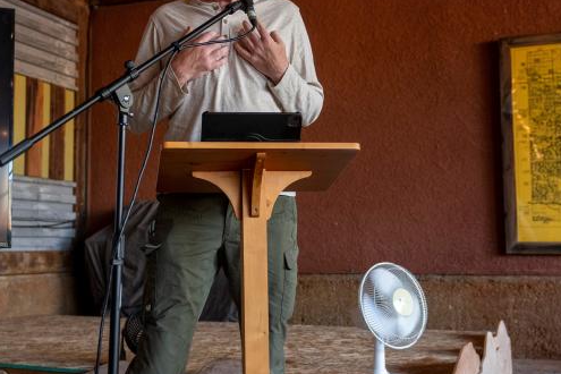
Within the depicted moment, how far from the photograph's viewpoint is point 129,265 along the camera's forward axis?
6.25 meters

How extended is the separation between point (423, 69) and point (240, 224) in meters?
4.37

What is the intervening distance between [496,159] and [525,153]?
0.20 meters

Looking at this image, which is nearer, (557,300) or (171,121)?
(171,121)

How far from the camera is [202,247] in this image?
7.21ft

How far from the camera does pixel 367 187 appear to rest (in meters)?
6.20

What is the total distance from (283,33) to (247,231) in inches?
28.5

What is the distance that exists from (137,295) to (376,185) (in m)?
2.05

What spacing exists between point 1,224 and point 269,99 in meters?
1.12

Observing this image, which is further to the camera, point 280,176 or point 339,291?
point 339,291

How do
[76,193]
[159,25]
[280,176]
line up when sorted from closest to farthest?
1. [280,176]
2. [159,25]
3. [76,193]

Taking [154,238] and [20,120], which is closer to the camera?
[154,238]

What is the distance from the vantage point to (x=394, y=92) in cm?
619

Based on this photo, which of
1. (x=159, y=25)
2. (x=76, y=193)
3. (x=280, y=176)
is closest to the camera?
(x=280, y=176)

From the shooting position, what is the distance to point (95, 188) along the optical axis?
6.97m

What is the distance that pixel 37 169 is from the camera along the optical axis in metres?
6.38

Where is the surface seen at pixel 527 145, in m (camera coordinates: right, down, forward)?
(1.76, -0.30, 5.82)

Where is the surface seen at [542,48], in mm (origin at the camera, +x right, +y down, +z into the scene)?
(1879, -1005, 5844)

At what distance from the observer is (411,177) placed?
20.0 ft

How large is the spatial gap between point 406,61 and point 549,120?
3.70ft

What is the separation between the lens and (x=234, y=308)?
605 cm

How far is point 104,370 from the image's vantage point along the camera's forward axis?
3.32m

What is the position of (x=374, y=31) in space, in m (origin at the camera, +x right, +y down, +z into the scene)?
(0.74, -1.23, 6.27)
